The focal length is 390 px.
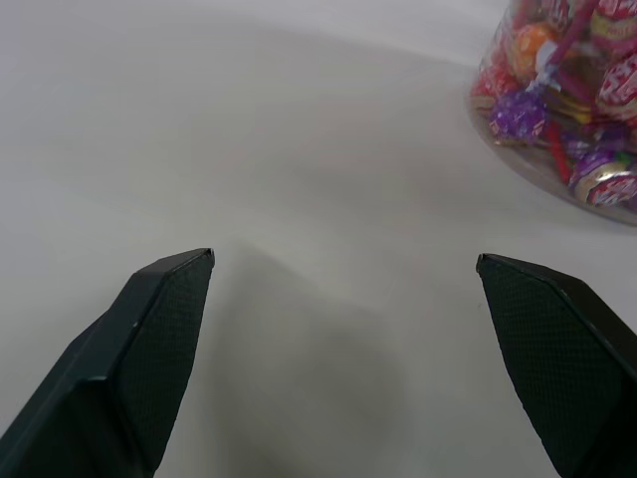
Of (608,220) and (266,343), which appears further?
(608,220)

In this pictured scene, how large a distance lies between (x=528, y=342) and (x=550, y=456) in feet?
0.068

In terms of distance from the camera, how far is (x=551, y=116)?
0.568 feet

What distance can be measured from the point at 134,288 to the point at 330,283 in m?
0.062

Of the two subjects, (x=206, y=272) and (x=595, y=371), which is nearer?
(x=595, y=371)

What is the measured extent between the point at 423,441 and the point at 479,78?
7.25 inches

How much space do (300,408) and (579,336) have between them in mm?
63

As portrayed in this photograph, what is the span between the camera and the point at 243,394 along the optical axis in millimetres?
94

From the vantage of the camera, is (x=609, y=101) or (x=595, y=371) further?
(x=609, y=101)

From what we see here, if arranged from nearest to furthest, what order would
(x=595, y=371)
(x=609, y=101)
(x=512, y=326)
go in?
(x=595, y=371) < (x=512, y=326) < (x=609, y=101)

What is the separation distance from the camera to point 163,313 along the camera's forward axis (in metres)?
0.070

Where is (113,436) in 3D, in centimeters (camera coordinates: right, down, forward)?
(-3.1, 3.0, 5.9)

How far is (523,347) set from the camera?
8.2cm

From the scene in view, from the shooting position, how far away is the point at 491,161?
0.599 feet

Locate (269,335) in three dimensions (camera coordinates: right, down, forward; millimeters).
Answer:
(-13, 26, 106)

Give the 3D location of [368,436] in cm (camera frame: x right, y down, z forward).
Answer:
(1.2, 4.8, 9.5)

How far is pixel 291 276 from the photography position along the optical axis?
0.119 metres

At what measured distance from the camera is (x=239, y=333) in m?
0.105

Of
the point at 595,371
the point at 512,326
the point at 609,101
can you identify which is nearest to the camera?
the point at 595,371

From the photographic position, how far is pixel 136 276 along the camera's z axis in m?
0.073

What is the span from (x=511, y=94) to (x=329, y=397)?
6.47 inches

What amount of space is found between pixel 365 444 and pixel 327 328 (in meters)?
0.031

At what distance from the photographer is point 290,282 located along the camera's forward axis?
0.388 feet
